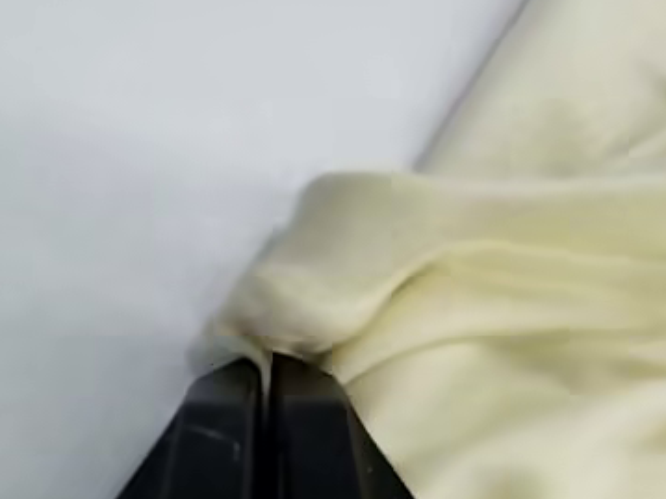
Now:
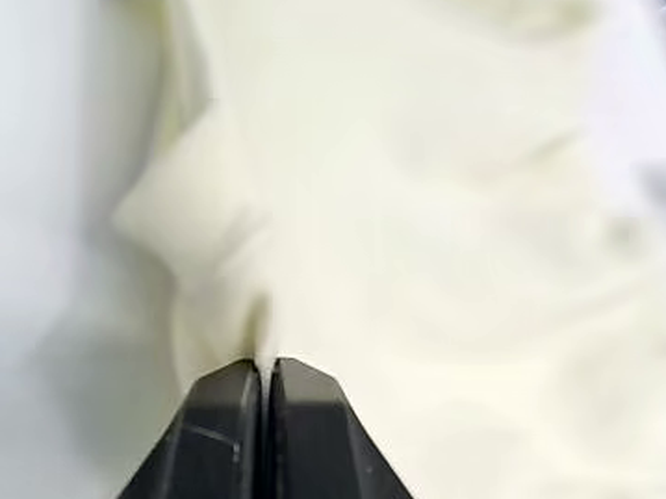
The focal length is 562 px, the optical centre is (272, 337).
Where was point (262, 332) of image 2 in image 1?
moved
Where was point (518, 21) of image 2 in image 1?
out of view
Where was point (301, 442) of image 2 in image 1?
on the gripper
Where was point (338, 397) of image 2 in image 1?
on the gripper
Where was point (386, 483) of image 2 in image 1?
on the gripper
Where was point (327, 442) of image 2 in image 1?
on the gripper
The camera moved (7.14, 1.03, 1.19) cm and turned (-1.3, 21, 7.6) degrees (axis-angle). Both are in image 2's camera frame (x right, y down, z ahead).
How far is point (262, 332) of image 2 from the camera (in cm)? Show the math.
Same point in image 1: it moved, so can't triangulate
Estimated depth ≈ 8.8 cm
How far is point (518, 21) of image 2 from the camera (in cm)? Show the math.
Same point in image 1: out of view, so can't triangulate
Estimated depth ≈ 30.3 cm
